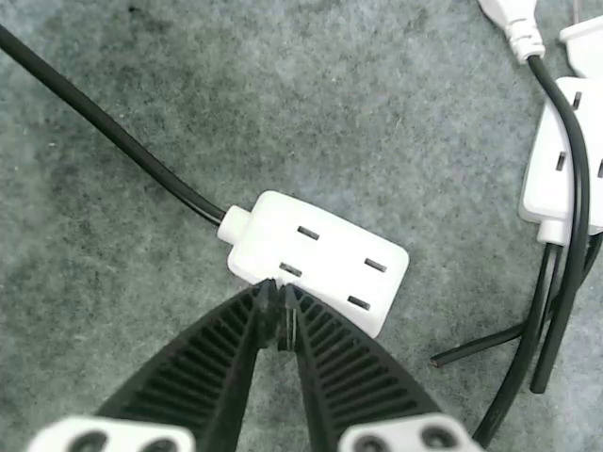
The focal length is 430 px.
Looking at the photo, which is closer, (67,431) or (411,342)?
(67,431)

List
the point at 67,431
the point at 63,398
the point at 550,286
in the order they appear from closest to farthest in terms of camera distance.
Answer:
the point at 67,431, the point at 63,398, the point at 550,286

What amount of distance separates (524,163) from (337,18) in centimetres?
8.9

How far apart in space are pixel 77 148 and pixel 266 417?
0.107 m

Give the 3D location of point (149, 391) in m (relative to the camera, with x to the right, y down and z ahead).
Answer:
(-0.028, 0.033, 0.083)

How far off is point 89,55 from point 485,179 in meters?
0.146

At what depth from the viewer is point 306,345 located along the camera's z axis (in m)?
0.100

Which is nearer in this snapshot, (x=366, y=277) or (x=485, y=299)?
(x=366, y=277)

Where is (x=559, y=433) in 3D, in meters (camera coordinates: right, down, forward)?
(0.095, 0.077, 0.155)

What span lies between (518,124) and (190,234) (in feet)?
0.426

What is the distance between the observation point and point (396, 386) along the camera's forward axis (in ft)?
0.280

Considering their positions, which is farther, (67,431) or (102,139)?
(102,139)

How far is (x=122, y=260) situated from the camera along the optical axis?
138 millimetres

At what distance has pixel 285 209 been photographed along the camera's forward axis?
0.439 feet

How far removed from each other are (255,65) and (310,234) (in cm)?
6.5

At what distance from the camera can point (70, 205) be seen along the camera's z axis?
0.137 meters

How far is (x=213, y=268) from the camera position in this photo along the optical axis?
0.466 ft

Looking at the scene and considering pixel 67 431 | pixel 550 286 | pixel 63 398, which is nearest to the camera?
pixel 67 431

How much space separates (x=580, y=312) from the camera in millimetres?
161

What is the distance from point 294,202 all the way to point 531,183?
0.084 meters

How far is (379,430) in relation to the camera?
0.235ft

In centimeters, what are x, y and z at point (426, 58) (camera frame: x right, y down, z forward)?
(4.9, -6.2, 16.3)

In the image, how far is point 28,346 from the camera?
0.131 m
